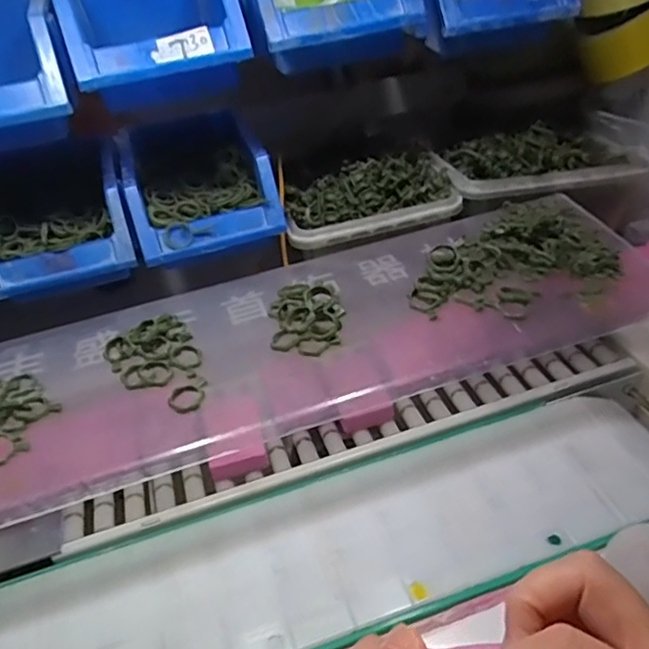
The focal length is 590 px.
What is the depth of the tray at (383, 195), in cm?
54.7
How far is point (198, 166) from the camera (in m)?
0.518
